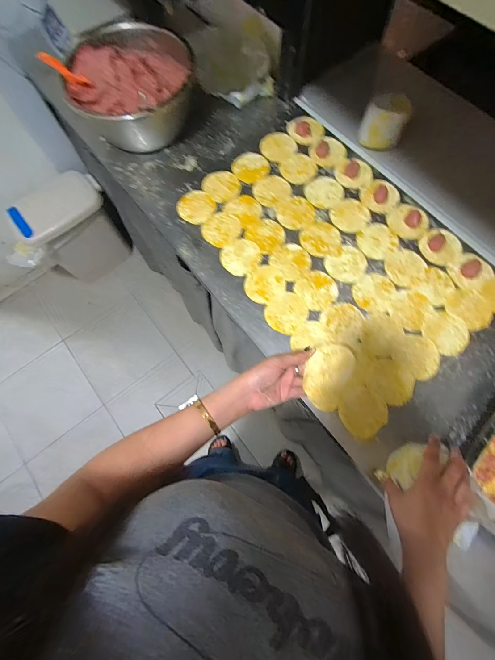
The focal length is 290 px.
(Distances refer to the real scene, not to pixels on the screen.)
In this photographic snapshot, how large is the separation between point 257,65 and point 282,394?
2.527ft

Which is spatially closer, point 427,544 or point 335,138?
point 427,544

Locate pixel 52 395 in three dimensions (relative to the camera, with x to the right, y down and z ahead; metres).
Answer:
(-0.888, 0.301, 1.341)

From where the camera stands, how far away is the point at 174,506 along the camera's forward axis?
0.659 feet

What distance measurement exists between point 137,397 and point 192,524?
1257mm

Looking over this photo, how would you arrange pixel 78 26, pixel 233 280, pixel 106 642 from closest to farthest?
1. pixel 106 642
2. pixel 233 280
3. pixel 78 26

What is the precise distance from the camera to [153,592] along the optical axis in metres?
0.155

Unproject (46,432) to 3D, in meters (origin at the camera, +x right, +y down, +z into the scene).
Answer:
(-0.873, 0.444, 1.277)

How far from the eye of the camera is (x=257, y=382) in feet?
1.314

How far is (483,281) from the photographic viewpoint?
0.582 metres

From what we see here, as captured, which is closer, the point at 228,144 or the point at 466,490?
the point at 466,490

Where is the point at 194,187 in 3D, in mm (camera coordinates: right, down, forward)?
(-122, -326, 672)

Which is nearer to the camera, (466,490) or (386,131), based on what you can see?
(466,490)

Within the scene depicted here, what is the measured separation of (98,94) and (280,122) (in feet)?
1.355

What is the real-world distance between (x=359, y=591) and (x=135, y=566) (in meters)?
0.152

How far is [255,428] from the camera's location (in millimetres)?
1286

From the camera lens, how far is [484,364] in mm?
541

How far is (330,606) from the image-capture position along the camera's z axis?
184 millimetres

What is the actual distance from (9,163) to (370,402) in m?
1.896

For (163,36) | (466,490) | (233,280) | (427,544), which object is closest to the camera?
(427,544)

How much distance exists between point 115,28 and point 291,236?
1.999 ft

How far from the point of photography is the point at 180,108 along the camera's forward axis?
0.628 metres

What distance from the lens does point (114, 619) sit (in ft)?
0.465
